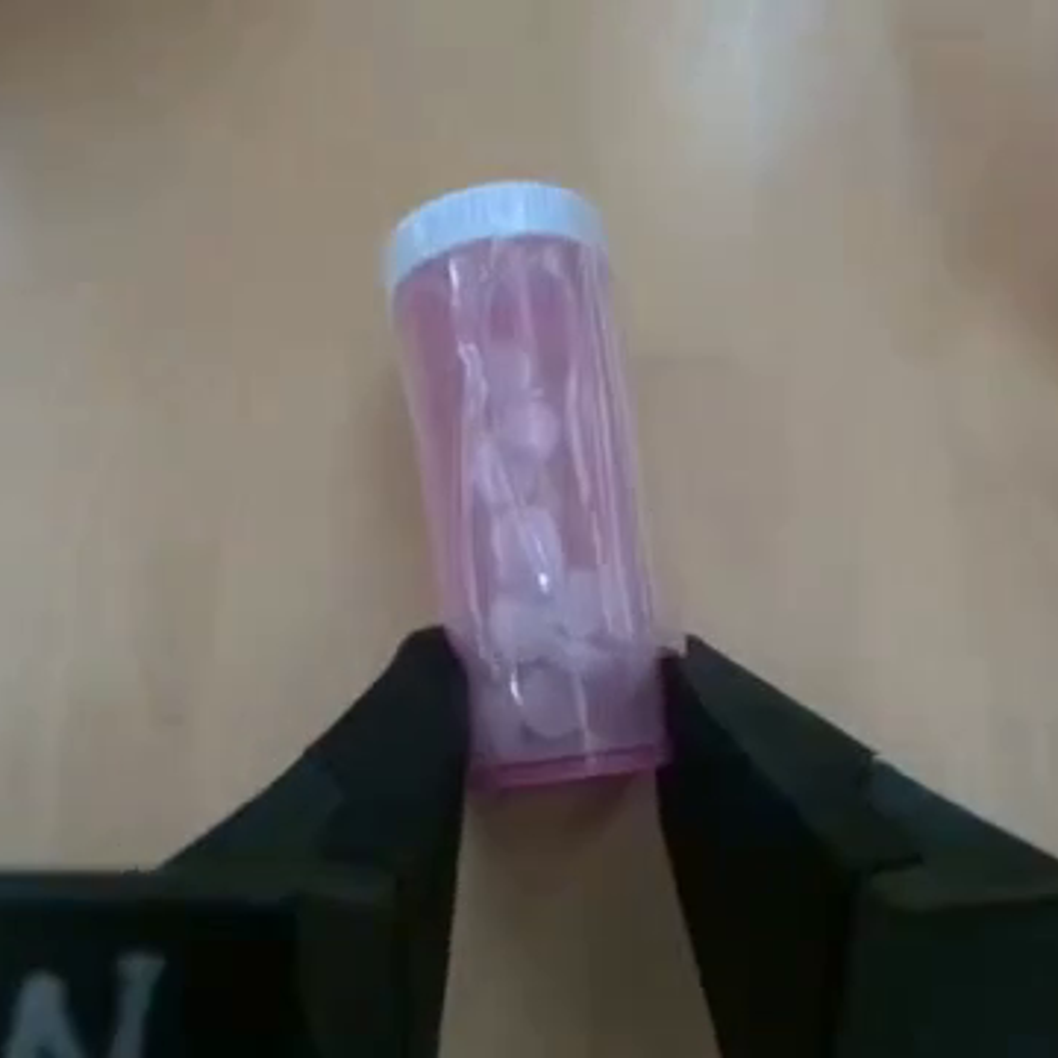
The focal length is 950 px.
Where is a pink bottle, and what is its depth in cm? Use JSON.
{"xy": [498, 274], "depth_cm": 10.5}
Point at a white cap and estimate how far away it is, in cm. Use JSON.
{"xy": [498, 210], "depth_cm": 10.5}
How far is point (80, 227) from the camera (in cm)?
13.3
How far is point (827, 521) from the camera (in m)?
0.112
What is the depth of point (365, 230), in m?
0.130
